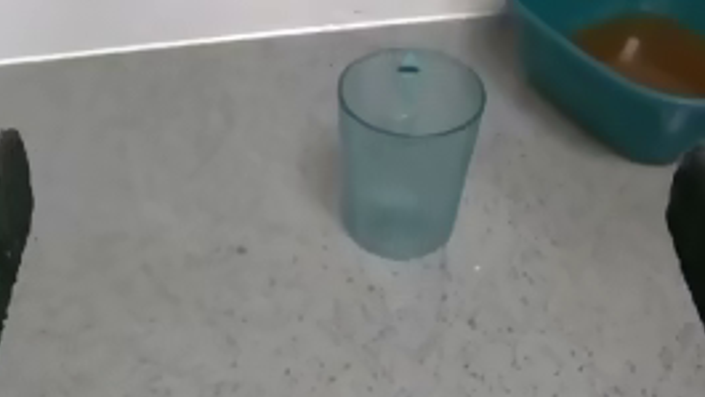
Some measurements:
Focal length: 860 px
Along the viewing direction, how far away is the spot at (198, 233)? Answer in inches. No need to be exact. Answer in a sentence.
From where the picture was taken, the spot at (198, 233) is about 22 in away.
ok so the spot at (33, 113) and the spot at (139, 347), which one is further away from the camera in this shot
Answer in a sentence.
As for the spot at (33, 113) and the spot at (139, 347), the farther away is the spot at (33, 113).
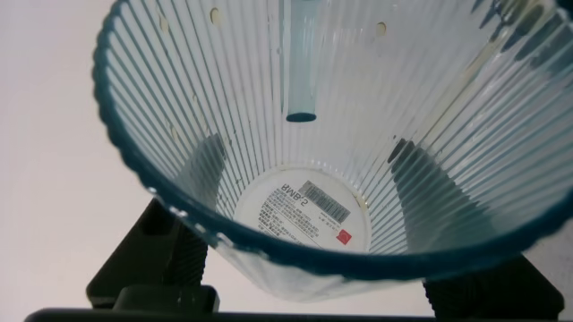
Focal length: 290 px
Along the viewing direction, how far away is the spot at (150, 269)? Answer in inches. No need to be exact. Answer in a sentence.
From where the picture was taken, the spot at (150, 269) is about 3 in away.
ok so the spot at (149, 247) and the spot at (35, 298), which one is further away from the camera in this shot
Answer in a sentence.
As for the spot at (149, 247) and the spot at (35, 298), the farther away is the spot at (35, 298).
